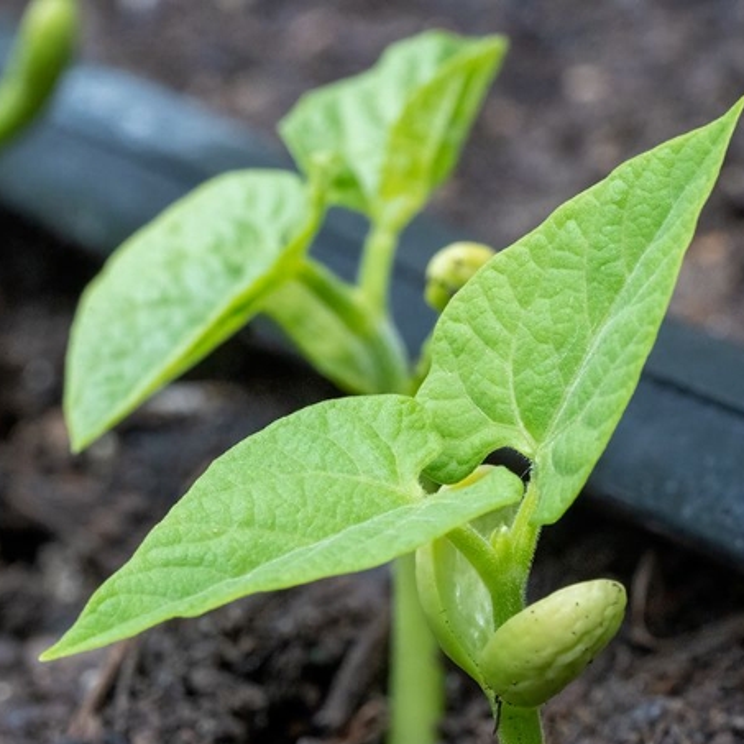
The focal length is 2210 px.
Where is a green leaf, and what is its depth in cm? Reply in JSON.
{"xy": [289, 514], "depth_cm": 20.1}
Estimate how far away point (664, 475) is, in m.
0.28
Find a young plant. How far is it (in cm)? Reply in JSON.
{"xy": [281, 281], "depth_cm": 24.6}
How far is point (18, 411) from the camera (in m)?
0.39
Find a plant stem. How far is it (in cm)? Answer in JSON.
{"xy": [409, 615], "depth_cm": 26.7}
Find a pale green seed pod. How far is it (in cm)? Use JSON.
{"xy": [551, 642], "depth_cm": 20.0}
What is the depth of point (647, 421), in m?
0.28
